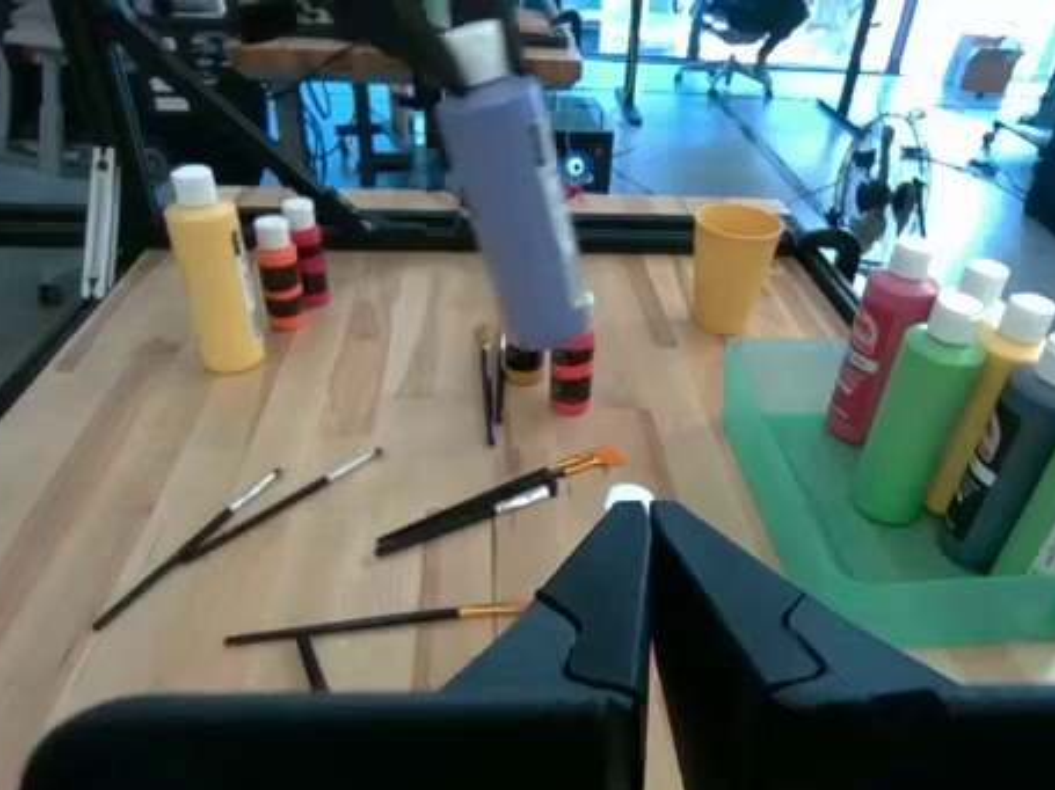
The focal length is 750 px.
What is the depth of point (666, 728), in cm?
37.5
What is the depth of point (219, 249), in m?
0.561
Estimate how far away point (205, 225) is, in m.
0.548
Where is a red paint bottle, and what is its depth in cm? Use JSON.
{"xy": [900, 293], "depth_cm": 51.2}
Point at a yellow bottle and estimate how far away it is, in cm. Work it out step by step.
Location: (1014, 344)
Edges: (941, 459), (1040, 294)
Span in the image = sqrt((1040 - 941)^2 + (459 - 294)^2) = 192 px
Physical span: about 11.6 cm
Distance = focal length * physical span / span in the image = 750 * 11.6 / 192 = 45.3 cm
